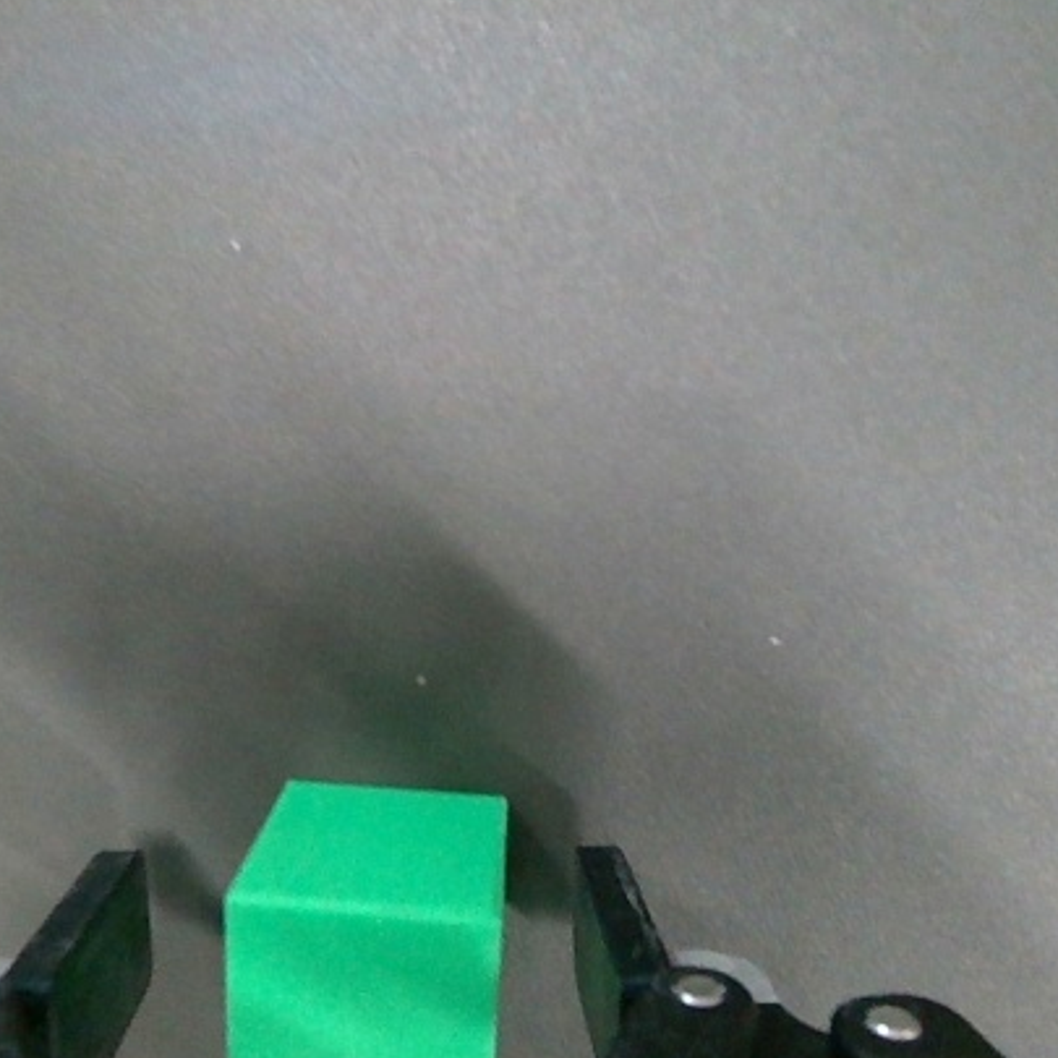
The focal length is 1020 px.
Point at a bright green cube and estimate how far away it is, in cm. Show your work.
Pixel: (369, 889)
Opposite edges: (227, 958), (496, 974)
Apparent size = √((496 - 227)² + (974 - 958)²) = 269 px
True size ≈ 3.3 cm
Depth = focal length × true size / apparent size = 1020 × 3.3 / 269 = 12.5 cm
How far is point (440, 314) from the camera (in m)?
0.139
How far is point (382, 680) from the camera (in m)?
0.152
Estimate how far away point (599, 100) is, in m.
0.132
